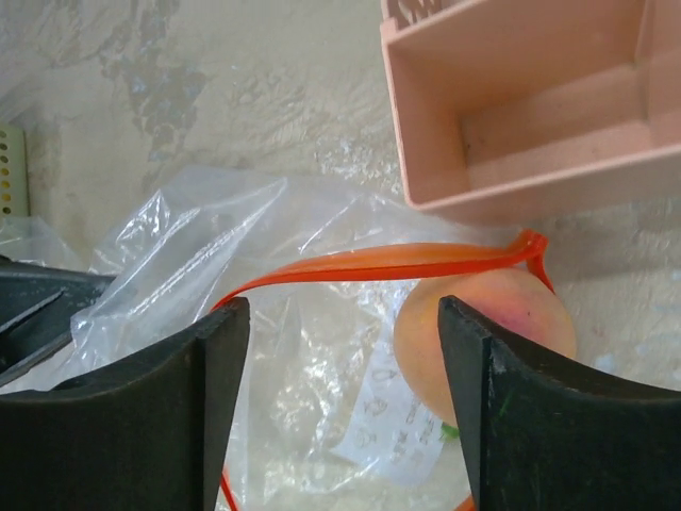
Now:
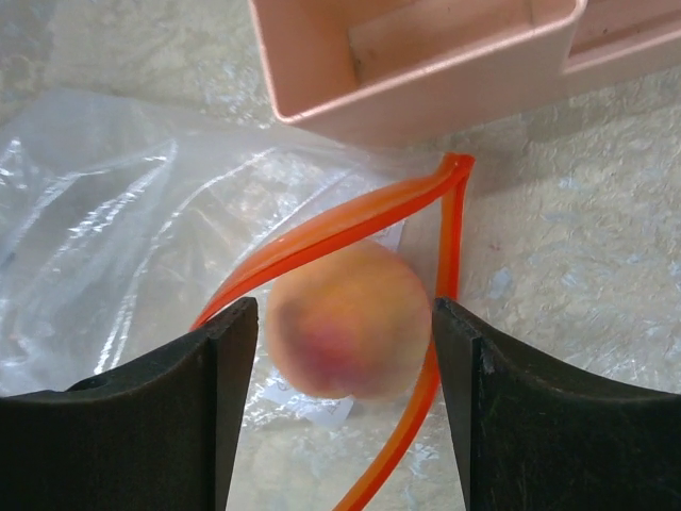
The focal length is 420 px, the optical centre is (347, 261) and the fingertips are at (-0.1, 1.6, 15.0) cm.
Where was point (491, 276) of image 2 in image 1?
[592, 360]
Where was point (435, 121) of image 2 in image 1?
[544, 209]
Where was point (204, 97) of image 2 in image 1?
[320, 167]
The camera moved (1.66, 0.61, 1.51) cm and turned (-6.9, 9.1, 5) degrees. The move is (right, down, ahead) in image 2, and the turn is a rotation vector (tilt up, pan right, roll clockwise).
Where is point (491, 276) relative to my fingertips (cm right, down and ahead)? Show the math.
In image 1: (592, 360)
Lens distortion: small, but there's too little parallax to triangulate reliably
Depth by eye ≈ 19.2 cm
Right of the camera = (x − centre x) × depth ÷ focal length = (491 − 347) × 19.2 ÷ 420 = 6.6 cm
Down from the camera = (y − centre y) × depth ÷ focal length = (276 − 261) × 19.2 ÷ 420 = 0.7 cm
From the fingertips = (right, down, depth) − fingertips = (6.6, 0.7, 19.2) − (-0.1, 1.6, 15.0) = (6.7, -0.9, 4.2) cm
Is that point where the fingertips would close? no
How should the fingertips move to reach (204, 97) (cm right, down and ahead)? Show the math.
In image 1: (320, 167)
Lens distortion: small
With the camera's turn undone = (320, 167) rotated by (6.9, -9.1, -5) degrees = (239, 115)
Parallax in x = 239 − 204 = 35 px
Pixels from centre = 239 − 347 = -108 px
Depth = (focal length × move right − pixels from centre × move ahead) ÷ parallax = (420 × 1.66 − (-108) × 1.51) ÷ 35 = (697.2 − (-163.08)) ÷ 35 = 860.28 ÷ 35 = 24.6 cm
Right of the camera ≈ -8.5 cm
Down from the camera ≈ -9.7 cm
From the fingertips = (right, down, depth) − fingertips = (-8.5, -9.7, 24.6) − (-0.1, 1.6, 15.0) = (-8.4, -11.3, 9.6) cm
Is that point where the fingertips would close? no
